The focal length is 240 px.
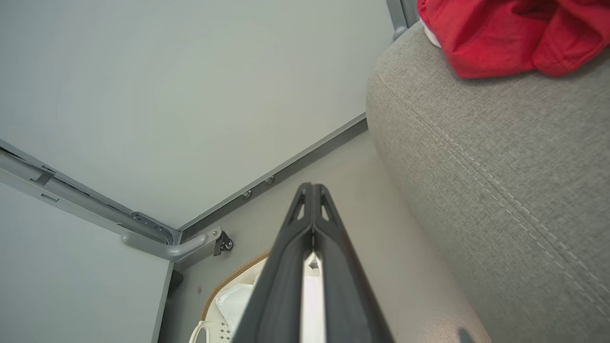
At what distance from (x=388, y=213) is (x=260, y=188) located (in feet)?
1.593

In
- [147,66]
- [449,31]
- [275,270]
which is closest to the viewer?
[275,270]

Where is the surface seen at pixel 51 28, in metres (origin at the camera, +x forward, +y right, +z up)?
(0.414, -0.490, 0.276)

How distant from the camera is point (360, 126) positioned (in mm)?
768

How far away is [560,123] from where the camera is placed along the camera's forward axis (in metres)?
0.141

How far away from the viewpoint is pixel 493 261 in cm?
16.5

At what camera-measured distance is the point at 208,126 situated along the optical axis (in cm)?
61.9

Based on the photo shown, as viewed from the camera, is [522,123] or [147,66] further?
[147,66]

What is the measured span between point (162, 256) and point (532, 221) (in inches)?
33.97

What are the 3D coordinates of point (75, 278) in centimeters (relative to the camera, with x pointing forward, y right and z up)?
(51.6, -53.5, -25.1)

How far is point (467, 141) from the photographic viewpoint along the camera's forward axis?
0.613 feet

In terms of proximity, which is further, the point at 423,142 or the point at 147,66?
the point at 147,66

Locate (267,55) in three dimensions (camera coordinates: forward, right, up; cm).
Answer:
(53.7, -8.6, 26.6)

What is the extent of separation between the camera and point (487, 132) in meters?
0.175

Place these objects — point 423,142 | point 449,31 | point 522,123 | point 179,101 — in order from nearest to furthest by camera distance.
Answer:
point 522,123 → point 449,31 → point 423,142 → point 179,101

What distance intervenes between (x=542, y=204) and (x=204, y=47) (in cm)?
59.0

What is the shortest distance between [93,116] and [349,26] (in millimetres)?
646

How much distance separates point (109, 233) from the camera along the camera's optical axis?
2.071 feet

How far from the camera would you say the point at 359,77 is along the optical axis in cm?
61.0

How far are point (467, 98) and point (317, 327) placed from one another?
0.421 m

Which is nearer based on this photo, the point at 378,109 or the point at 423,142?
the point at 423,142

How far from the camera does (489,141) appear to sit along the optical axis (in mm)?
172

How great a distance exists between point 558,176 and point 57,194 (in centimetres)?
93.6
